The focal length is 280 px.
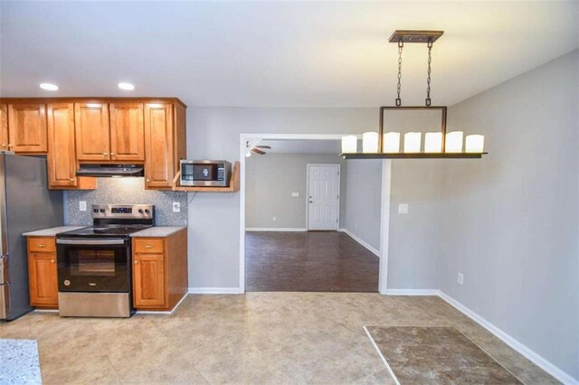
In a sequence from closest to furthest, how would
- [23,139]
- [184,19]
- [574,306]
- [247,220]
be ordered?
[184,19], [574,306], [23,139], [247,220]

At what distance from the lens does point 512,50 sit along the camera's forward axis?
80.8 inches

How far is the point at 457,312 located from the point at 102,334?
12.4 ft

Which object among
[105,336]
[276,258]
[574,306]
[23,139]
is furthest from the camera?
[276,258]

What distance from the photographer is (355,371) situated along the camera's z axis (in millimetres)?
2217

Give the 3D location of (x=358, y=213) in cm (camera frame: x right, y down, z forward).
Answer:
(176, 54, 712)

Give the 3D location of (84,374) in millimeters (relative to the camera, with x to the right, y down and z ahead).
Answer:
(-1583, 1408, 2156)

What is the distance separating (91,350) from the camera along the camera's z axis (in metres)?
2.46

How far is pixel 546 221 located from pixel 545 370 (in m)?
1.18

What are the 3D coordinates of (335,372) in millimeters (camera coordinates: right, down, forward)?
(361, 1426, 2205)

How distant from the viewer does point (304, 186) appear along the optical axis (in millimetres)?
8359

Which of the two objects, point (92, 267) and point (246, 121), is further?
point (246, 121)

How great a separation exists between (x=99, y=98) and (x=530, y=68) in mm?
4310

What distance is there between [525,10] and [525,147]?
1312 mm

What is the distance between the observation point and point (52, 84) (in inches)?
110

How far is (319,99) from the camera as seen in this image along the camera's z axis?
3.30 meters

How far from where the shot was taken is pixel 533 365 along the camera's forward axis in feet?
7.50

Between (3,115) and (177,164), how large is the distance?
80.6 inches

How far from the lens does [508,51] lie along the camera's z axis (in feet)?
6.78

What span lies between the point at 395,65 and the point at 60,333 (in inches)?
156

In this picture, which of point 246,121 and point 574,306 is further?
point 246,121

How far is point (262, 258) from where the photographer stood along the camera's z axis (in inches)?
215

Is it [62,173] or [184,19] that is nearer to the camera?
[184,19]
